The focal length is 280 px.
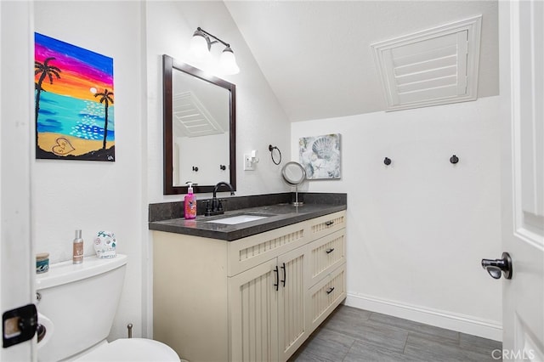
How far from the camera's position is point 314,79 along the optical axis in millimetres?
2361

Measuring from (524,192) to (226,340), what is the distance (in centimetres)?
123

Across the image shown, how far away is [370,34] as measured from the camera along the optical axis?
6.25ft

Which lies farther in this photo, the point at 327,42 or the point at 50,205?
the point at 327,42

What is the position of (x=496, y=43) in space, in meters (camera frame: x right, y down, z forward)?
(1.41, -0.86, 1.72)

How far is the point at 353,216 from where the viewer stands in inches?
100

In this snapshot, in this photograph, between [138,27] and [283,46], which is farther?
[283,46]

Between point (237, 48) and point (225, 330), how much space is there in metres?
1.97

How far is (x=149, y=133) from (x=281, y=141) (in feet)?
4.66

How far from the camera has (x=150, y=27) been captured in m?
1.54

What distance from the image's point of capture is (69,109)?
1.24m

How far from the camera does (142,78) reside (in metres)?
1.53

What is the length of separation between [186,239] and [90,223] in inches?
18.0

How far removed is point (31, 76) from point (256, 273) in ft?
3.93

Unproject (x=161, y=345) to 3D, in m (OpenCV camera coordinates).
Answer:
(-0.46, 0.69, 1.15)

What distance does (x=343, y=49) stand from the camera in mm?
2061

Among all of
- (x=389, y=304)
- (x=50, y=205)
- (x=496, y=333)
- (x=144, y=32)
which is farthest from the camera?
(x=389, y=304)

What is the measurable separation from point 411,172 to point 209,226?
1.75 meters

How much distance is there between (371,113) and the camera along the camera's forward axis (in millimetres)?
2439

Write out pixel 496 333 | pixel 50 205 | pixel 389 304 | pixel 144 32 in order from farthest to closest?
pixel 389 304 > pixel 496 333 > pixel 144 32 > pixel 50 205

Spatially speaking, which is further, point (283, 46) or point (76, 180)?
point (283, 46)

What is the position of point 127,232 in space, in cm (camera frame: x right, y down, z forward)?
(-77, 27, 146)

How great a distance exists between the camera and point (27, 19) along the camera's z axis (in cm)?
42
